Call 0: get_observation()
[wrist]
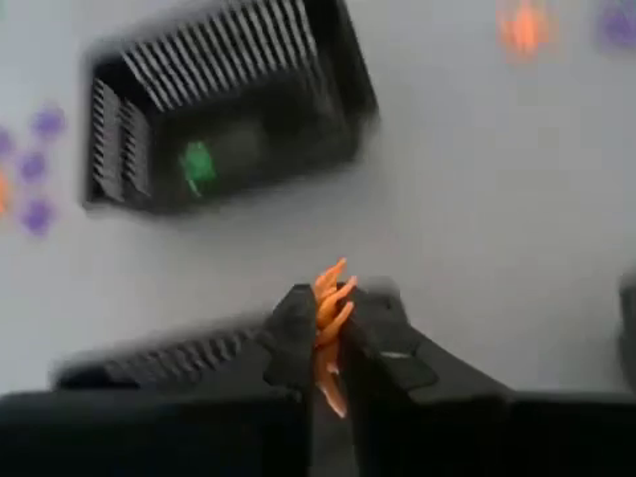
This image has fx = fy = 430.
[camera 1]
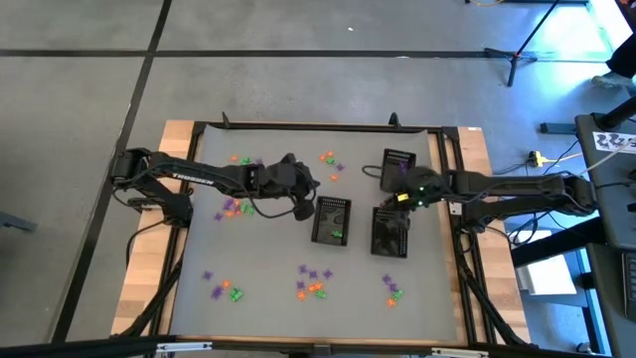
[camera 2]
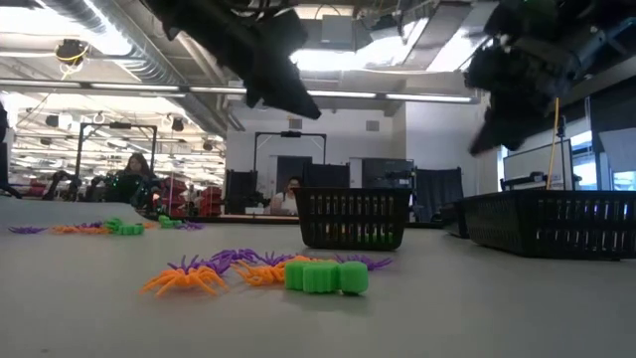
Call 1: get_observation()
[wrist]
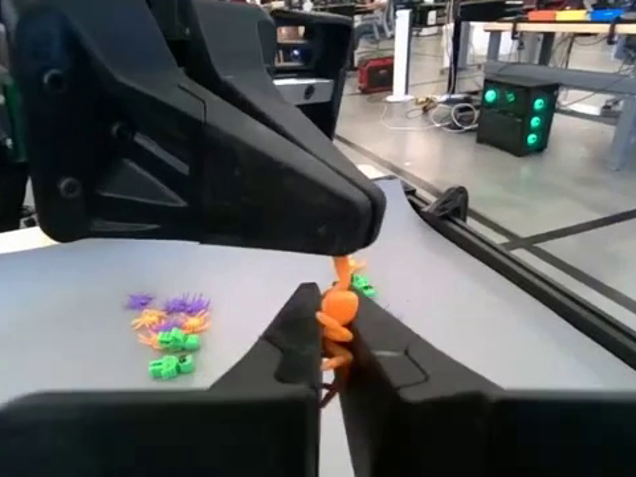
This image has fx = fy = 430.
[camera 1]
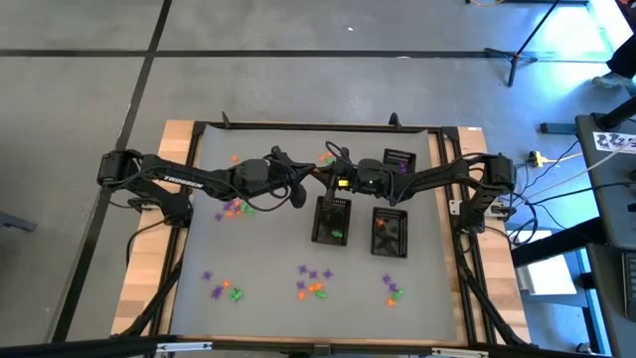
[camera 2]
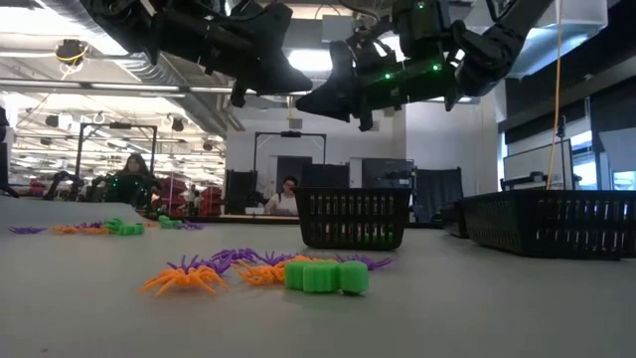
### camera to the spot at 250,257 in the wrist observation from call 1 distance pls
48.5 cm

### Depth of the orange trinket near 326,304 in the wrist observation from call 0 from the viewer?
9.8 cm

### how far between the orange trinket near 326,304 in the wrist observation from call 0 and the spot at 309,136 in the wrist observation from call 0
17.3 cm

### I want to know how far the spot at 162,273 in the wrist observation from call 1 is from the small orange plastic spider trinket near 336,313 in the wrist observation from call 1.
41.6 cm

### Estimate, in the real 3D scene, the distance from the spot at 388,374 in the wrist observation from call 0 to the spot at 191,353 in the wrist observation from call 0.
13.4 cm

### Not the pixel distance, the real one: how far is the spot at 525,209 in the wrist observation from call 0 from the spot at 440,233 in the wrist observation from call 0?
4.0 cm

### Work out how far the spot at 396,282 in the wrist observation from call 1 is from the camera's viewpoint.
43.3 cm

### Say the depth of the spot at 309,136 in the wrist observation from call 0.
25.4 cm

